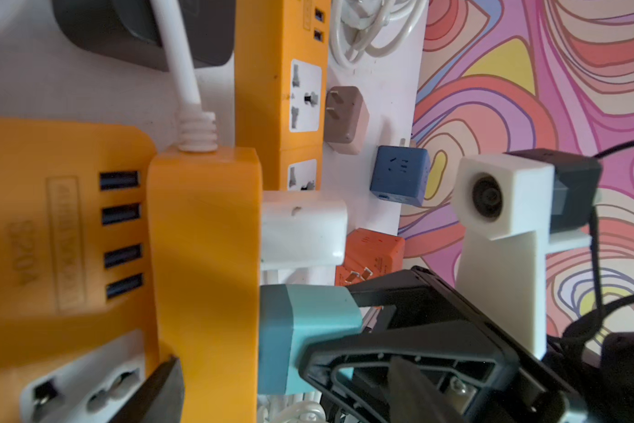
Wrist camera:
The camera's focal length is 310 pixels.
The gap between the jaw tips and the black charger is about 4 in.
